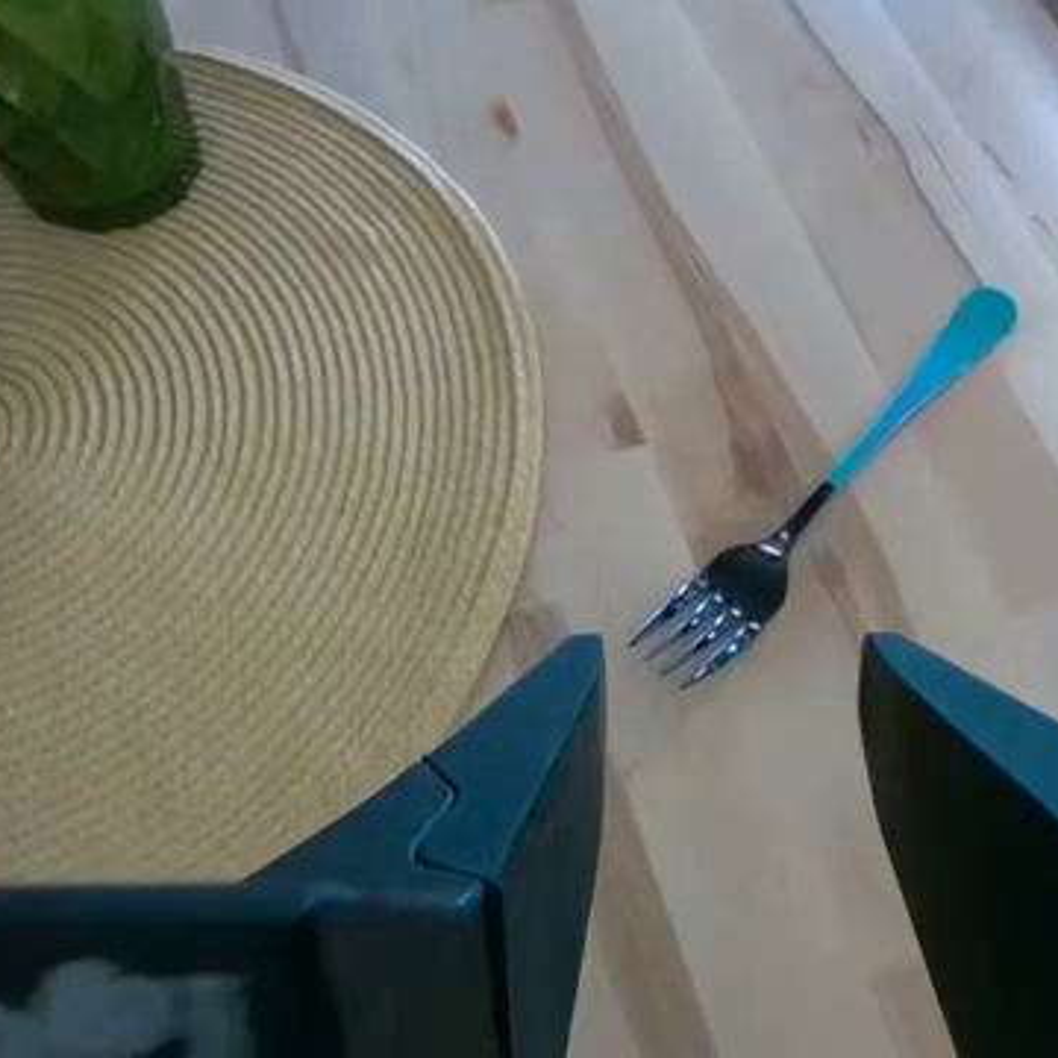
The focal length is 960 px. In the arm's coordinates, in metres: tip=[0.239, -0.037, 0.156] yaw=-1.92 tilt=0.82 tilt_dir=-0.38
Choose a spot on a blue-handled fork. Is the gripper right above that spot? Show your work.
Blue-handled fork: pixel (894, 412)
Going straight down, the gripper lands at: (681, 870)
Offset right in the picture: about 0.074 m
Offset up in the picture: about 0.149 m
Picture right, in the arm's axes = (cos(yaw), sin(yaw)) = (cos(-1.92), sin(-1.92)) = (-0.342, -0.940)
Picture up, in the arm's axes = (-sin(yaw), cos(yaw)) = (0.940, -0.342)
Move = offset right * picture right + offset up * picture up = 0.074 * (-0.342, -0.940) + 0.149 * (0.940, -0.342) = (0.115, -0.121) m
Target = tip + move = (0.239, -0.037) + (0.115, -0.121) = (0.354, -0.158) m
Distance to move = sqrt(0.115^2 + (-0.121)^2) = 0.167 m
Lined up (within 0.02 m)? 0.167 >= 0.02, so no
